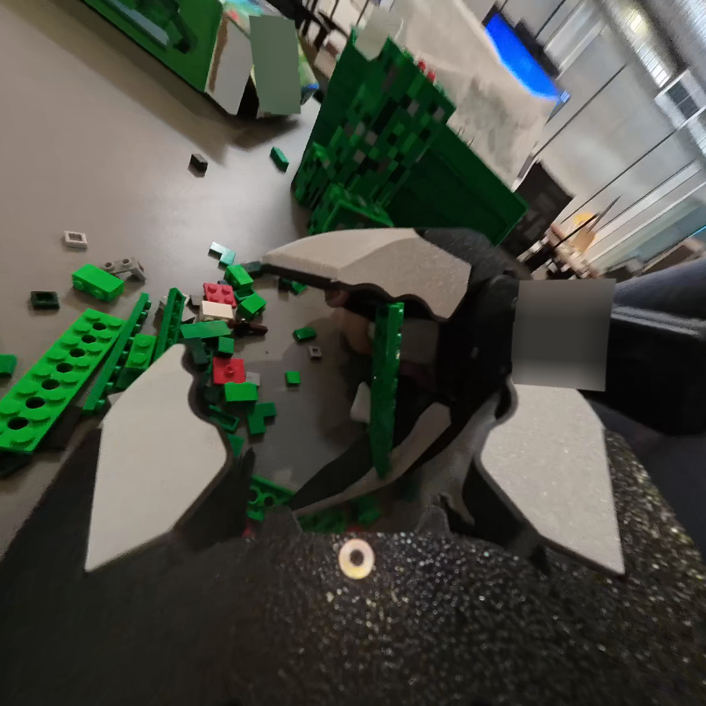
Need to know how much deeper the green box at (172, 38) is than the grey tabletop at (114, 172). In cm, please. Answer in JSON.
Answer: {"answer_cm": 9.2}
How far is the little red brick at (228, 370) from me, looking through this camera, in cm? Answer in JSON.
Answer: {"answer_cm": 15.4}
Between the little red brick at (228, 370) and the spot at (234, 663), what's the distance, in cm? Answer in JSON.
Answer: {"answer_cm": 12.9}
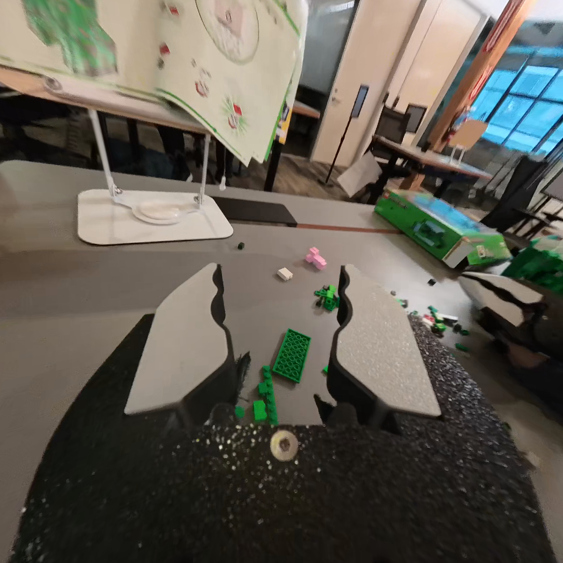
Need to know how much deeper the white stand at (152, 219) is than the grey table at (91, 289). In cm, please. Answer in JSON.
Answer: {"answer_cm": 11.7}
How far is the green studded plate at (291, 354) from me, looking through this camera, in cm? Answer in JSON.
Answer: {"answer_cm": 27.3}
Between the grey table at (91, 289) and the green set box at (438, 225), what's the distance, in cm? Answer in JSON.
Answer: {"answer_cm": 71.2}
